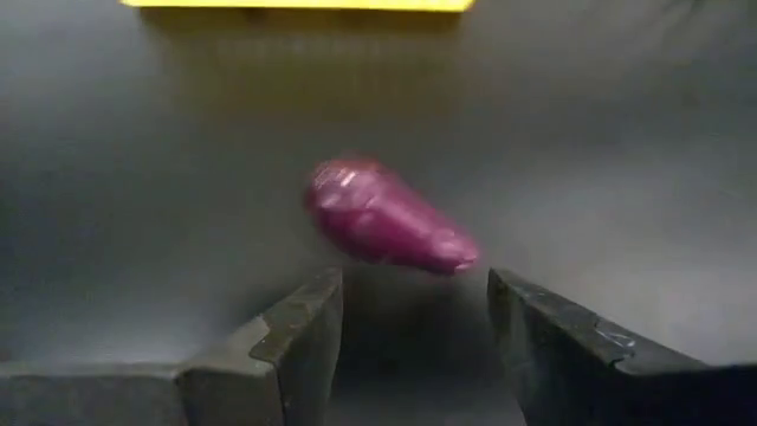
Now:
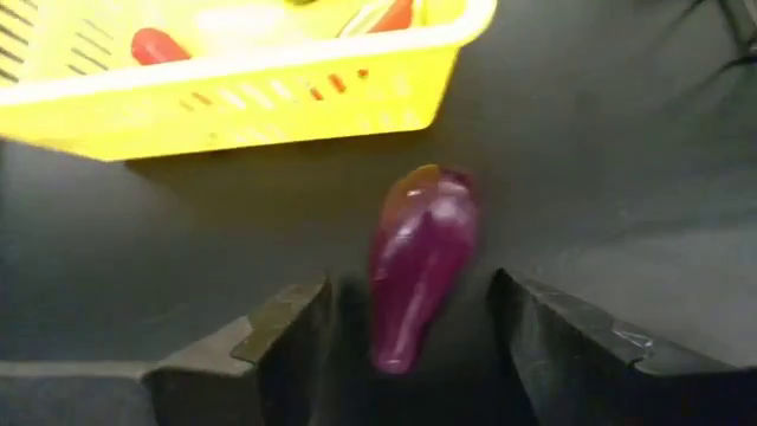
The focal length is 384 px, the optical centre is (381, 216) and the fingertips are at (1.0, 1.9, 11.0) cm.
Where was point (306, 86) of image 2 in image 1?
out of view
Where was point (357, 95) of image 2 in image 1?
out of view
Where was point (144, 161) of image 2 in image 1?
[162, 8]
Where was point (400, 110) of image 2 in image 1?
out of view
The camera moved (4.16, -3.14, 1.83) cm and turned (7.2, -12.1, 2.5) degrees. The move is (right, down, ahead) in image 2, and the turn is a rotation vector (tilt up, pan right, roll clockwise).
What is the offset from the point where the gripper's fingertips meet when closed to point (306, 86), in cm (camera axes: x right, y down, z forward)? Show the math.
Match in image 1: out of view, so can't triangulate
Estimated depth ≈ 9.3 cm
Right of the camera = (x - centre x) × depth / focal length = (306 - 381) × 9.3 / 384 = -1.8 cm
Down from the camera = (y - centre y) × depth / focal length = (86 - 216) × 9.3 / 384 = -3.1 cm
From the fingertips = (right, down, depth) - fingertips = (-1.8, -3.1, 9.3) - (1.0, 1.9, 11.0) = (-2.8, -5.0, -1.7) cm
Between the fingers? no
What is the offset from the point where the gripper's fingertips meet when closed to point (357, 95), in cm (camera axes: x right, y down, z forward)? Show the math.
Match in image 1: out of view, so can't triangulate
Estimated depth ≈ 9.9 cm
Right of the camera = (x - centre x) × depth / focal length = (357 - 381) × 9.9 / 384 = -0.6 cm
Down from the camera = (y - centre y) × depth / focal length = (95 - 216) × 9.9 / 384 = -3.1 cm
From the fingertips = (right, down, depth) - fingertips = (-0.6, -3.1, 9.9) - (1.0, 1.9, 11.0) = (-1.6, -5.0, -1.1) cm
Between the fingers? no
